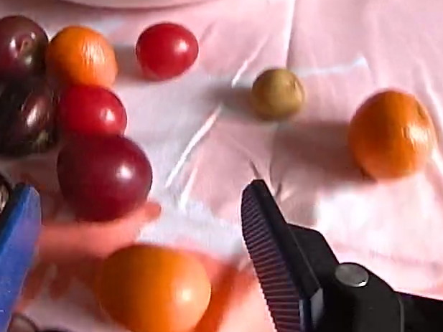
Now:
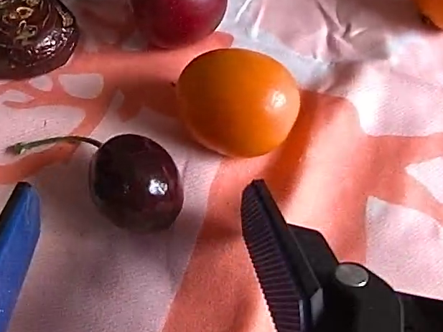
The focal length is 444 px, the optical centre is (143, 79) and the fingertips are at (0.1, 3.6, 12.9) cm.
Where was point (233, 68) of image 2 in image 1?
[145, 266]
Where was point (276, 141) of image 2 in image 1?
[185, 327]
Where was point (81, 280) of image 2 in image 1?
out of view
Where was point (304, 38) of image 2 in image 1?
[233, 204]
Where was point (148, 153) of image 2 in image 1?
out of view
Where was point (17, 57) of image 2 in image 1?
out of view
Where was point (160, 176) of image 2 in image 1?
out of view
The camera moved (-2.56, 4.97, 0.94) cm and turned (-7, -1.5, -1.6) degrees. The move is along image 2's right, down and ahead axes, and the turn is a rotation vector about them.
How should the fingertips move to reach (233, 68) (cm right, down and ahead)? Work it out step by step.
Same point in image 1: (145, 266)
Lens distortion: too large to triangulate
Depth ≈ 13.4 cm
Right of the camera = (x - centre x) * depth / focal length = (233 - 143) * 13.4 / 444 = 2.7 cm
Down from the camera = (y - centre y) * depth / focal length = (68 - 79) * 13.4 / 444 = -0.3 cm
Offset = (right, down, depth) - fingertips = (2.7, -0.3, 13.4) - (0.1, 3.6, 12.9) = (2.6, -3.9, 0.5) cm
Between the fingers? no
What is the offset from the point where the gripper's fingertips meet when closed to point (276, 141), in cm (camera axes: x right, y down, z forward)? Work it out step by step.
Same point in image 1: (185, 327)
Lens distortion: too large to triangulate
Depth ≈ 13.3 cm
Right of the camera = (x - centre x) * depth / focal length = (276 - 143) * 13.3 / 444 = 4.0 cm
Down from the camera = (y - centre y) * depth / focal length = (141 - 79) * 13.3 / 444 = 1.9 cm
Offset = (right, down, depth) - fingertips = (4.0, 1.9, 13.3) - (0.1, 3.6, 12.9) = (3.9, -1.7, 0.4) cm
Between the fingers? maybe
